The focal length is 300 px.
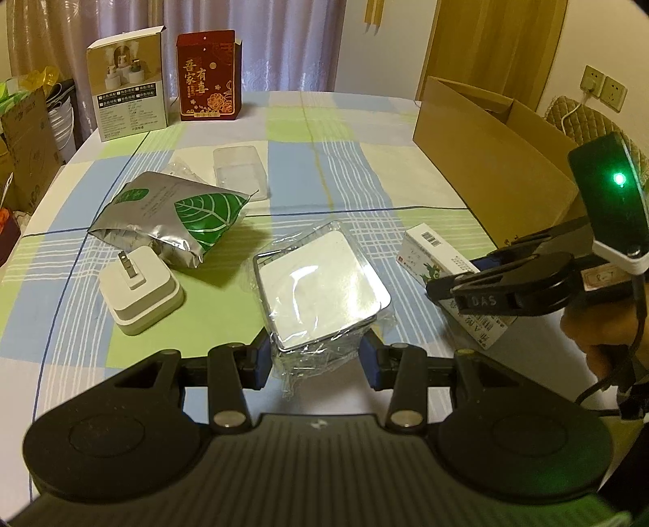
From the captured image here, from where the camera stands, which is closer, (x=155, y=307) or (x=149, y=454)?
(x=149, y=454)

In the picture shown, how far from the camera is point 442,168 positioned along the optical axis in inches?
16.60

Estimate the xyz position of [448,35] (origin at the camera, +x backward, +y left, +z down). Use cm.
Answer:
(-55.9, -32.7, -56.8)

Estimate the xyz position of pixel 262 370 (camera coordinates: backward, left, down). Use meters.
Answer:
(-0.110, 0.022, 0.042)

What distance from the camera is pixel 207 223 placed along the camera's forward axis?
9.14 inches

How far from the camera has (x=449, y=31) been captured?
548 millimetres

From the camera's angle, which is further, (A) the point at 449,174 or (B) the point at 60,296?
(A) the point at 449,174

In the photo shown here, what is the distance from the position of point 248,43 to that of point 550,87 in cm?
127.8

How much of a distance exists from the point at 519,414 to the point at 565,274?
10.0 cm

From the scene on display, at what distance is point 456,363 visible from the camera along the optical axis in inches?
3.44

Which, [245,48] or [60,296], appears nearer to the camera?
[60,296]

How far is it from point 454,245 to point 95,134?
63.0cm

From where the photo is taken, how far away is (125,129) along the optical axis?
41.3 cm

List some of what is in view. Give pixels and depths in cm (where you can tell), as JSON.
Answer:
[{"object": "open cardboard box", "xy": [487, 150], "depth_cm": 31.1}, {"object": "white plug adapter", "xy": [140, 294], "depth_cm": 19.8}, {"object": "green leaf", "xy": [211, 215], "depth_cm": 23.9}, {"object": "clear plastic tray", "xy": [239, 170]}]

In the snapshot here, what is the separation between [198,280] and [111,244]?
117mm

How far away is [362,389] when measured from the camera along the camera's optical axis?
197 millimetres

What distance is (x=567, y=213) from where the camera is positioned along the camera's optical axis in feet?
0.690

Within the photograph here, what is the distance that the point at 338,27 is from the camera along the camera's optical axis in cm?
112.9
